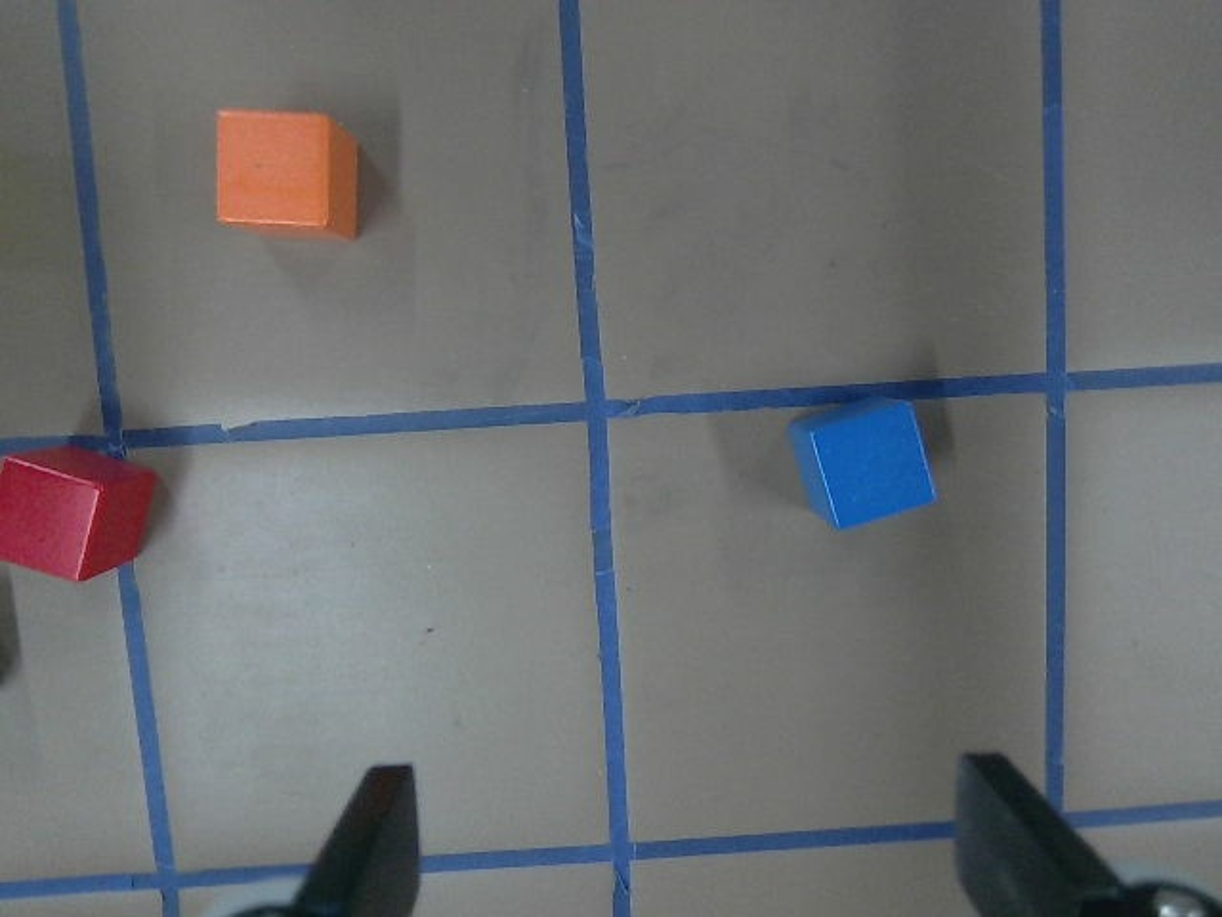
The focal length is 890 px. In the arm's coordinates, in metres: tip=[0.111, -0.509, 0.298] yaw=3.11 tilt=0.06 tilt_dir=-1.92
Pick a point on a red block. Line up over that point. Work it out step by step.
Red block: pixel (73, 505)
Where the gripper would land: (628, 540)
Gap right in the image ≈ -0.256 m
Gap up in the image ≈ 0.030 m
Image right, in the arm's axes = (cos(yaw), sin(yaw)) = (cos(3.11), sin(3.11)) = (-1.000, 0.032)
Image up, in the arm's axes = (-sin(yaw), cos(yaw)) = (-0.032, -1.000)
Move = gap right × image right + gap up × image up = -0.256 × (-1.000, 0.032) + 0.030 × (-0.032, -1.000) = (0.255, -0.038) m
Target = tip + move = (0.111, -0.509) + (0.255, -0.038) = (0.366, -0.547) m
Distance to move = √(0.255² + (-0.038)²) = 0.258 m
Lined up before moving (within 0.02 m)? 0.258 ≥ 0.02, so no
